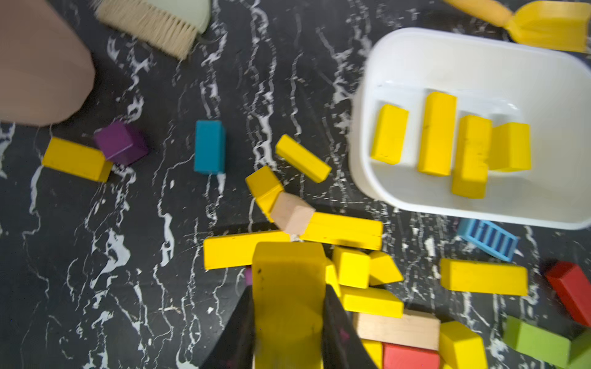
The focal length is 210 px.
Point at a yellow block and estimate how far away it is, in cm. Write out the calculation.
Position in the image: (287, 319)
Endpoints: (253, 302), (323, 302)
Span in the image = 323 - 253 = 70 px
True span ~ 2.7 cm
Depth = focal length * true span / span in the image = 210 * 2.7 / 70 = 8.1 cm
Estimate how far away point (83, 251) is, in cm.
21.8
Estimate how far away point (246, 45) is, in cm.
25.3
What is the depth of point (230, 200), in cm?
23.3
